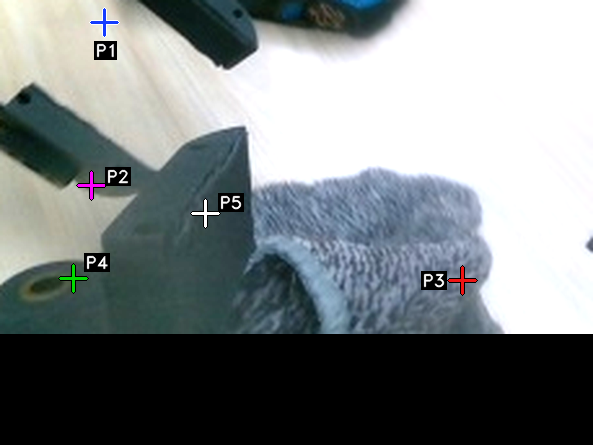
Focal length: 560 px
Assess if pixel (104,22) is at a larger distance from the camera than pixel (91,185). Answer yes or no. Yes
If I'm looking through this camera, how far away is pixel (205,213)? It's 8.0 cm away.
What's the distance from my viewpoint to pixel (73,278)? Roughly 6.9 cm from the viewpoint.
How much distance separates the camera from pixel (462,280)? 16.3 cm.
